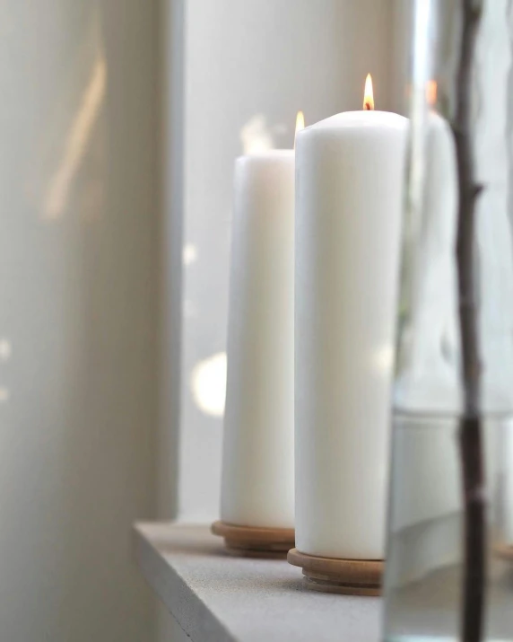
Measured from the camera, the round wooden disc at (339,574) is 0.920 metres away.
